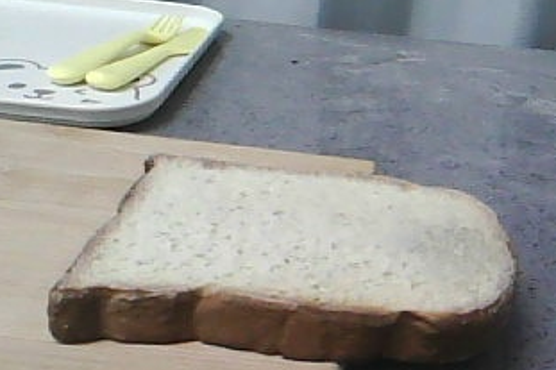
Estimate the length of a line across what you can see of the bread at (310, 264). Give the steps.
Real size ≈ 13.6 cm
Endpoints: (84, 247), (515, 280)
Apparent size = √((515 − 84)² + (280 − 247)²) = 432 px
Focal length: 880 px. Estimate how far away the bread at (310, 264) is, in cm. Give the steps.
Depth = focal length × real size ÷ apparent size = 880 × 13.6 ÷ 432 = 27.7 cm
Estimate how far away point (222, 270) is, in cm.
26.9
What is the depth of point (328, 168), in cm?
39.5
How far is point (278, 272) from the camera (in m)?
0.271
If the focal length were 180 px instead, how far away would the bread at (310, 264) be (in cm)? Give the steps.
Depth = focal length × real size ÷ apparent size = 180 × 13.6 ÷ 432 = 5.7 cm
